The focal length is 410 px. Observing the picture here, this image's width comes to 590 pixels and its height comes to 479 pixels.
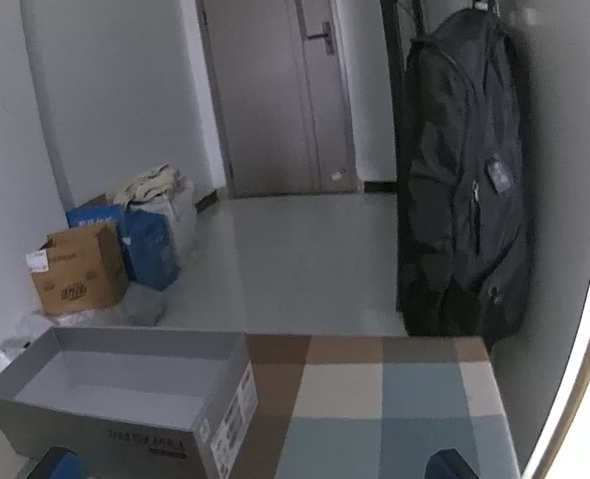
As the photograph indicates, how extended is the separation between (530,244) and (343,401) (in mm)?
318

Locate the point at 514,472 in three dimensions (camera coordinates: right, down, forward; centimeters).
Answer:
(13.7, 12.9, 19.1)

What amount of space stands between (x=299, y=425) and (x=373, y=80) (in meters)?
2.34

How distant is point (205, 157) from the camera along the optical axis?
100.60 inches

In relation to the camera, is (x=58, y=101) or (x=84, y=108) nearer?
(x=58, y=101)

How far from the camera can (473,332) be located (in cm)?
45.3

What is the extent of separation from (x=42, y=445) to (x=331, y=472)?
197 mm

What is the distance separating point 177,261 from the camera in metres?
1.58

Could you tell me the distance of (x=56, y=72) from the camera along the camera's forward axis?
4.165ft

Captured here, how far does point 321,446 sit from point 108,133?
1.69 meters

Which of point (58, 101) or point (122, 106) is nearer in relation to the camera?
point (58, 101)

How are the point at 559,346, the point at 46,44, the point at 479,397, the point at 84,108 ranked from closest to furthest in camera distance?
1. the point at 479,397
2. the point at 559,346
3. the point at 46,44
4. the point at 84,108

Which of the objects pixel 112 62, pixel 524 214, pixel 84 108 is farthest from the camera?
pixel 112 62

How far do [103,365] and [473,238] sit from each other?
0.40 metres

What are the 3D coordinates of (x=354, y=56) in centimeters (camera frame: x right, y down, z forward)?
(36.4, -109.6, 224.8)

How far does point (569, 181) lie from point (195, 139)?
234.7 cm

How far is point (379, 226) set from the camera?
1.94 m

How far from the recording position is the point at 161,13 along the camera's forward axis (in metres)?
2.01

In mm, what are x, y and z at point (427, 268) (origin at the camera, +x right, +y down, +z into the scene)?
(164, 31, 490)

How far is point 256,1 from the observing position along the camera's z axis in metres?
2.23

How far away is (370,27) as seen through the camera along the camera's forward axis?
7.101ft

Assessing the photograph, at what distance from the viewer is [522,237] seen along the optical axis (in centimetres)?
43.1

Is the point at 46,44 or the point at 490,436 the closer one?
the point at 490,436
